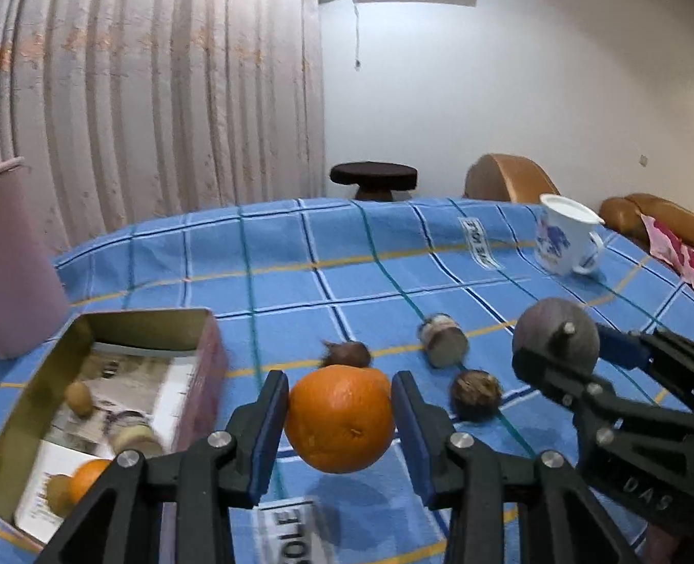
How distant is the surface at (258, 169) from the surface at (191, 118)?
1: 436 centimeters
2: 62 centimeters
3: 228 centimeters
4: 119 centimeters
2
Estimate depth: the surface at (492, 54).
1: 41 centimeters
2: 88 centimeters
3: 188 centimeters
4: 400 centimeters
3
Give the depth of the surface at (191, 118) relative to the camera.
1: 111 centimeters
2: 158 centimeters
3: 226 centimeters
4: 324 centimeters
1
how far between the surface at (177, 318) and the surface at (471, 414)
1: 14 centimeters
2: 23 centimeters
2
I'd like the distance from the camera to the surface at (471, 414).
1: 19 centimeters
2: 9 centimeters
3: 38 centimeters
1
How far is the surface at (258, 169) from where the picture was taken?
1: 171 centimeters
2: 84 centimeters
1
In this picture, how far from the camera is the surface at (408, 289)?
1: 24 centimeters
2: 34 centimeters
2
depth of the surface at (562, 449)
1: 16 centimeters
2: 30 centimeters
1
